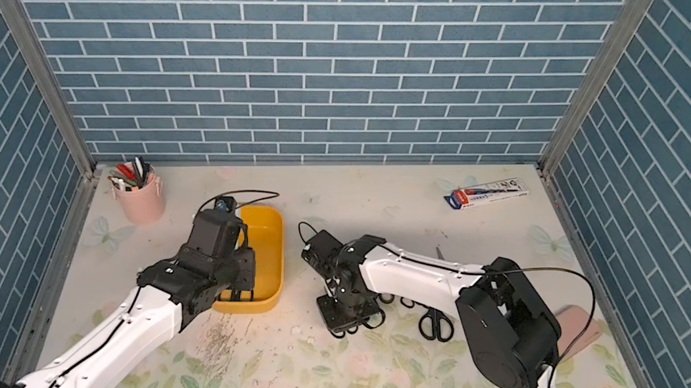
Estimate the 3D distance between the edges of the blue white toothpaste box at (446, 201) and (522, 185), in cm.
19.5
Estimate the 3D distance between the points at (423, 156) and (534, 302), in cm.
74.0
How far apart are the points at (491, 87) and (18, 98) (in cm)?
100.8
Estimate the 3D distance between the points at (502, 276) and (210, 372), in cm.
56.9
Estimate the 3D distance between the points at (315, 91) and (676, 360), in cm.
86.5
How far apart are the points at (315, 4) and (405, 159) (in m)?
0.489
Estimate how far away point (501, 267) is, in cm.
57.1
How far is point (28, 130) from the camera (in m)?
1.010
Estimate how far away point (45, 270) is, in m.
1.084
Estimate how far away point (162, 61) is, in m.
1.041
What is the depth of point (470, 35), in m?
0.997
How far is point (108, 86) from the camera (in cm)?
109.0
